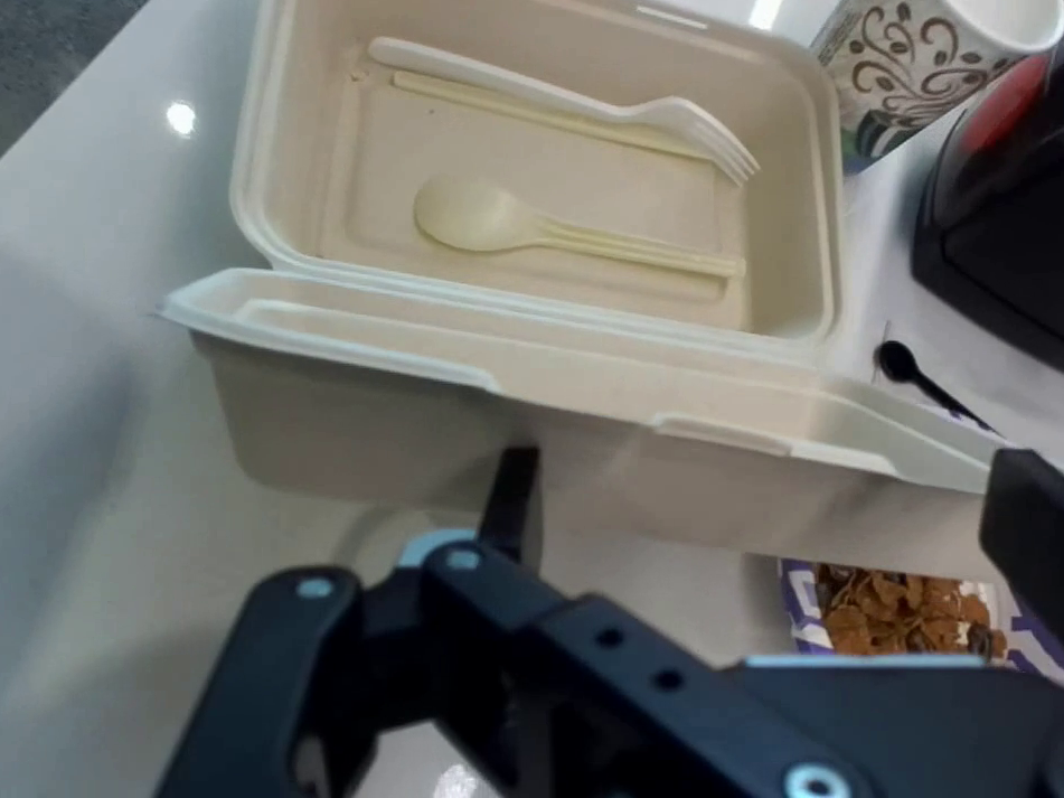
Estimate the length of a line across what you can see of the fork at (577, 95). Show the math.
Physical size ~ 14.9 cm
Edge pixels: (436, 48), (752, 155)
Apparent size = sqrt((752 - 436)**2 + (155 - 48)**2) = 334 px
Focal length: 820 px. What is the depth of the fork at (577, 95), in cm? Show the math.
Distance from the camera = focal length * physical size / apparent size = 820 * 14.9 / 334 = 36.6 cm
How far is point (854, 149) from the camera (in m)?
0.391
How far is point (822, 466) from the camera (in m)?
0.173
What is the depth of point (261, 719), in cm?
8.5
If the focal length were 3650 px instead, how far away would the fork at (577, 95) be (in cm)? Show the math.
Distance from the camera = focal length * physical size / apparent size = 3650 * 14.9 / 334 = 162.8 cm
